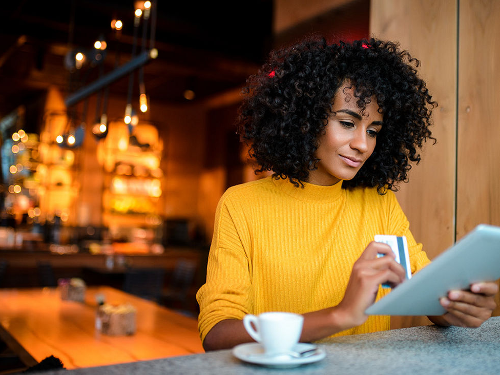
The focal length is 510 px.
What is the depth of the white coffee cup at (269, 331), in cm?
92.4
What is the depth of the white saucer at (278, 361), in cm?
90.7
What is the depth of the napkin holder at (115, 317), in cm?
292.6
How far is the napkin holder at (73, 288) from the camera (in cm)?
409.0
